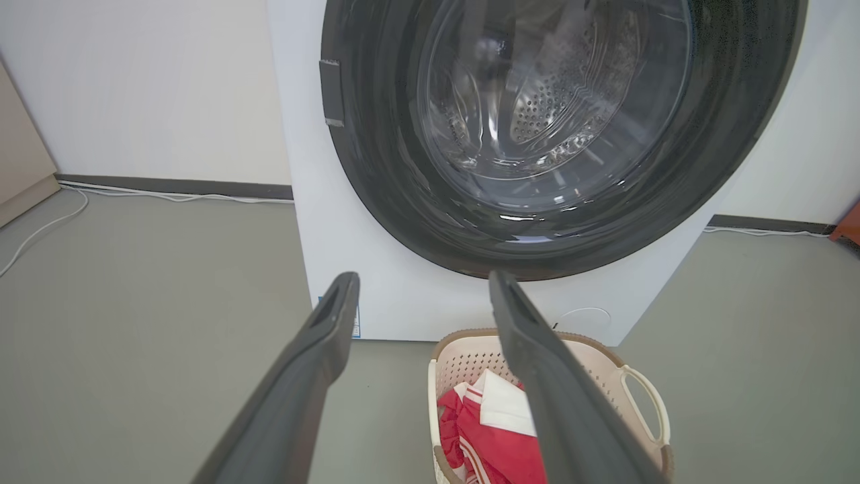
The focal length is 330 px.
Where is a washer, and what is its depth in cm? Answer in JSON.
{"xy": [634, 96], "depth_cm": 40.0}
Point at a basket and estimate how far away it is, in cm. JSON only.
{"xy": [467, 353], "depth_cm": 51.1}
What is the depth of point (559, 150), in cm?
45.1
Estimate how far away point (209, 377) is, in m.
0.55
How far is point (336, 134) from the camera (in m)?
0.36
